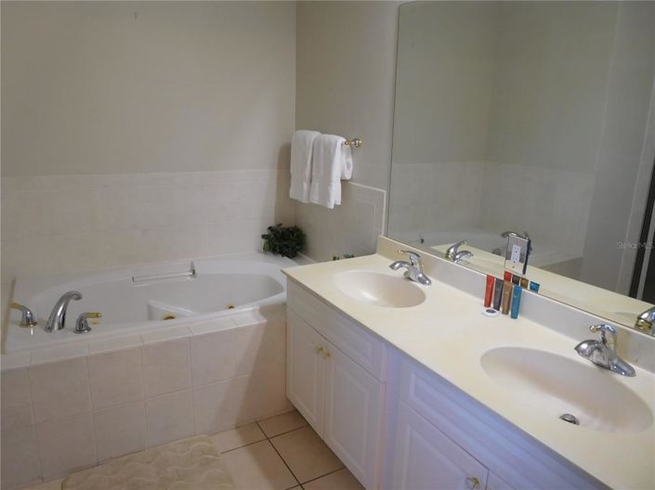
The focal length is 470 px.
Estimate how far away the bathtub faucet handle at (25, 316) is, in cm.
210.6
